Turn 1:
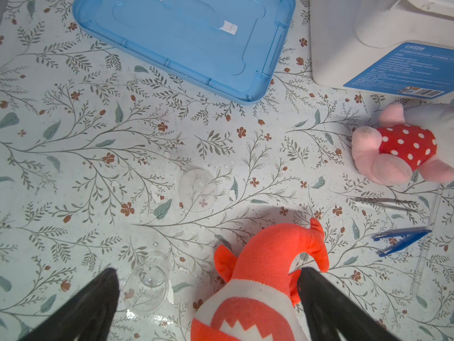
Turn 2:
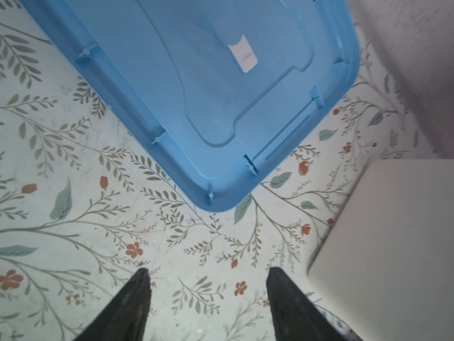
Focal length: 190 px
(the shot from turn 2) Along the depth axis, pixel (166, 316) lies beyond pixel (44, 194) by 5.4 cm.
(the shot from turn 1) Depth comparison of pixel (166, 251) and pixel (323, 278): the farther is pixel (166, 251).
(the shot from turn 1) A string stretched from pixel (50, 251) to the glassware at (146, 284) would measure 13.3 cm.
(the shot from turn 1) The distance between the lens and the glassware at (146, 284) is 25.8 cm.
